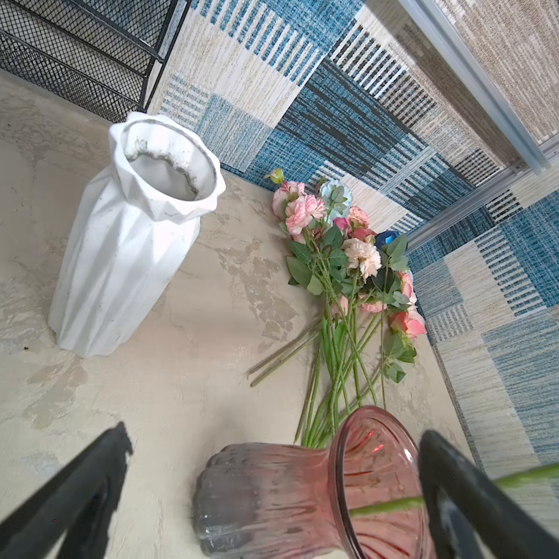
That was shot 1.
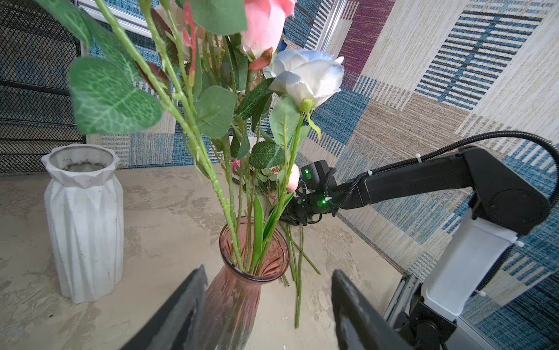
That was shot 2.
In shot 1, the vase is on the left.
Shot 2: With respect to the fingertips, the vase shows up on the left side of the frame.
